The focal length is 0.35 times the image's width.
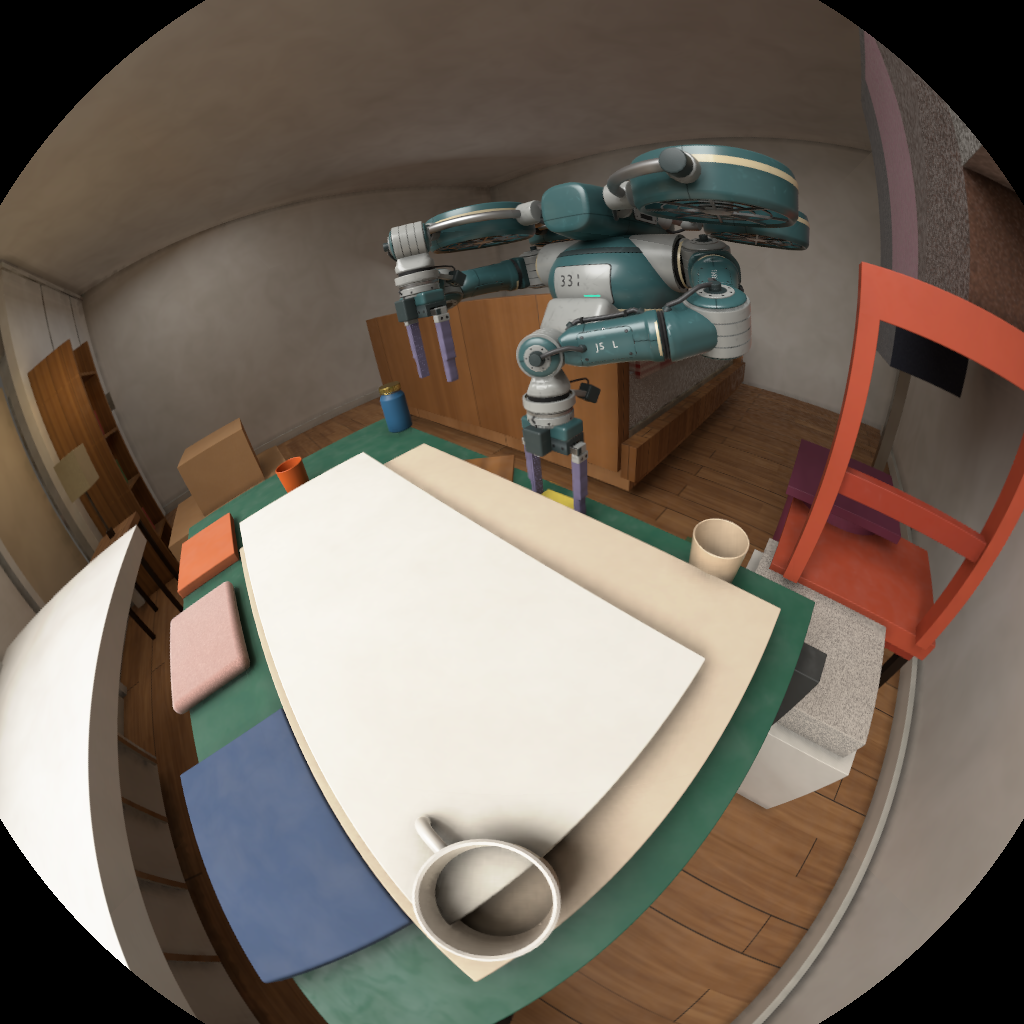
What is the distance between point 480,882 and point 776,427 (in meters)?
3.15

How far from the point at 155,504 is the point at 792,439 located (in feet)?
15.98

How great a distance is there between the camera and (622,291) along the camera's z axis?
507mm

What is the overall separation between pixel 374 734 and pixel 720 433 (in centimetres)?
270.9

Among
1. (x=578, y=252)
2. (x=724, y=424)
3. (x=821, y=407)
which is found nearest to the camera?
(x=578, y=252)

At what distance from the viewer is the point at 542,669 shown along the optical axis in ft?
0.93

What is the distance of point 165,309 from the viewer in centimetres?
197.0

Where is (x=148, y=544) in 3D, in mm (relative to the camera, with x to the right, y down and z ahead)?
(-2514, 225, 1570)

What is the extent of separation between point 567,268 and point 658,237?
0.18 meters

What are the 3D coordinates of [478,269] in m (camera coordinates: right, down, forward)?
(-0.071, -0.511, 0.638)

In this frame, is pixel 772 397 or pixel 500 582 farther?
pixel 772 397

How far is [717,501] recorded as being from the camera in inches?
66.23

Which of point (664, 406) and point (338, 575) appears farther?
point (664, 406)

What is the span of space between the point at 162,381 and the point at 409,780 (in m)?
4.33

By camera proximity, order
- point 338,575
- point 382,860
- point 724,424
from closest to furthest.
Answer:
point 382,860 → point 338,575 → point 724,424

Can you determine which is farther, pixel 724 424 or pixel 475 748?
pixel 724 424

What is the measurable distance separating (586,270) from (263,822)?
2.804ft

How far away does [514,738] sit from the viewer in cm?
23.5

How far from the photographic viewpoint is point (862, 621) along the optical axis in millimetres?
522

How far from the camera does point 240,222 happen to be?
6.870 feet

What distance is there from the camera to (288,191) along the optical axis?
2031 mm

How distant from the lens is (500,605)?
0.34 metres

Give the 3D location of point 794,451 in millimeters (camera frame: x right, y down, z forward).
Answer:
(1998, -428, 1972)
